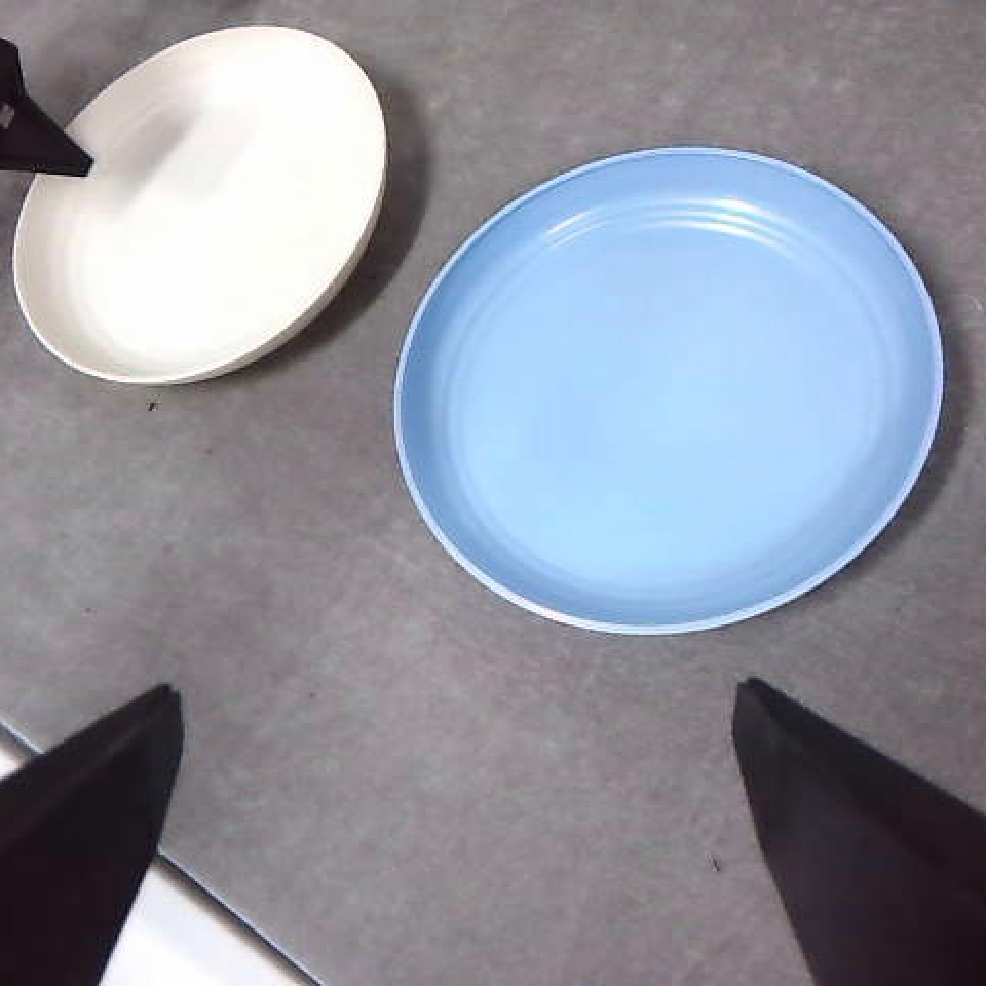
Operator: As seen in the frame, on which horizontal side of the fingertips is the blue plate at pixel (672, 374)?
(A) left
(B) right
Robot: (B)
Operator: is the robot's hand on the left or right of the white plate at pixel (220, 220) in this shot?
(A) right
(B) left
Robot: (A)
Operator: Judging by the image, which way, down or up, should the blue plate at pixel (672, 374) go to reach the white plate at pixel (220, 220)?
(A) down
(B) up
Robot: (B)
